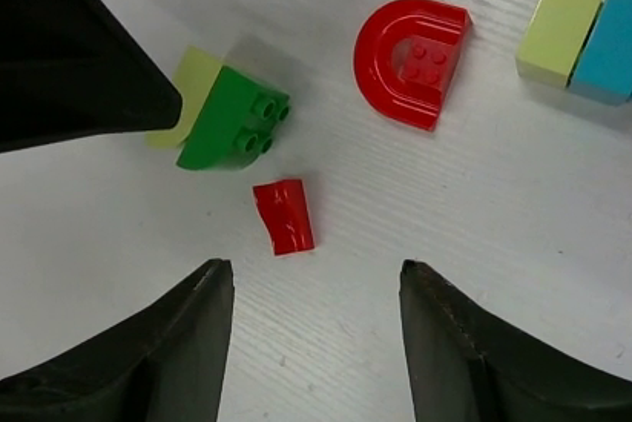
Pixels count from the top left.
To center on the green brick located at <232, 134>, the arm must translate left.
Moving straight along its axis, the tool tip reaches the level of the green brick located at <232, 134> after 9.7 centimeters.
